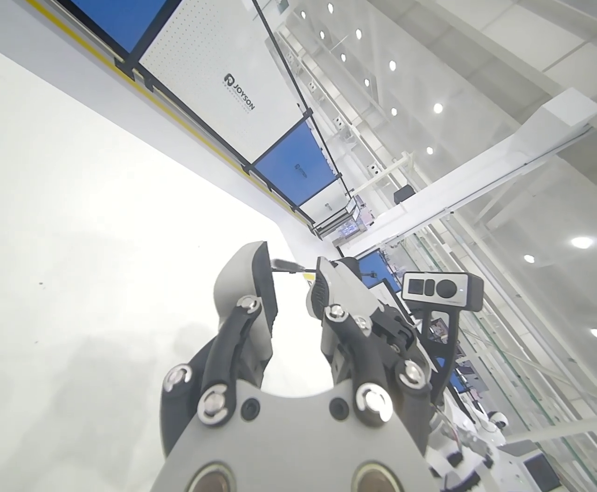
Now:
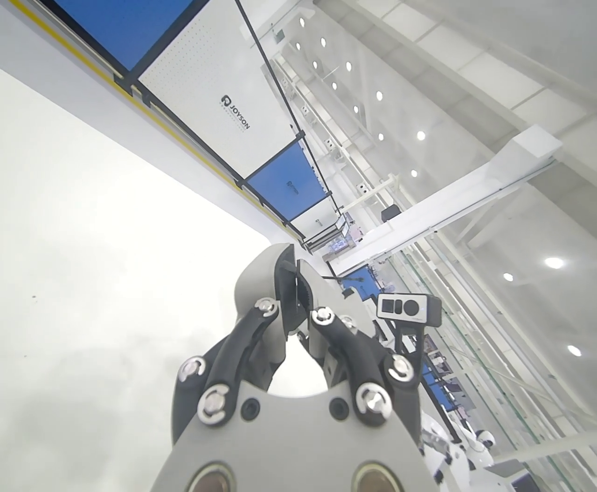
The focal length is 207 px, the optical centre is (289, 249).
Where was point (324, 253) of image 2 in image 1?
[334, 238]
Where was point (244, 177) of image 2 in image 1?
[251, 161]
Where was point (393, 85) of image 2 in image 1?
[409, 52]
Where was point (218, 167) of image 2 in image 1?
[224, 152]
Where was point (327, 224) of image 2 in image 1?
[337, 208]
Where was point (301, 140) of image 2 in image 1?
[309, 119]
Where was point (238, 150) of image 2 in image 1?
[244, 134]
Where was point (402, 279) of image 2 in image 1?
[415, 263]
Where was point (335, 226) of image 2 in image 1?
[345, 210]
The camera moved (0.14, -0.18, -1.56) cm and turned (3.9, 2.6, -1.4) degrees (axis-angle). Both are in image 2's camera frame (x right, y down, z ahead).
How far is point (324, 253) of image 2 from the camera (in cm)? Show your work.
Match in image 1: (334, 238)
Lens distortion: small
Without the rotation = (334, 238) rotated by (-3.9, -2.6, 1.4) degrees = (324, 253)
Parallax in x = 324 − 324 = 0 px, too small to triangulate
Depth by eye ≈ 406.0 cm
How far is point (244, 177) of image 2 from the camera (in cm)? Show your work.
Match in image 1: (251, 161)
Lens distortion: small
Without the rotation = (251, 161) rotated by (-3.9, -2.6, 1.4) degrees = (244, 175)
Parallax in y = 175 − 177 = -2 px, too small to triangulate
Depth by eye ≈ 209.6 cm
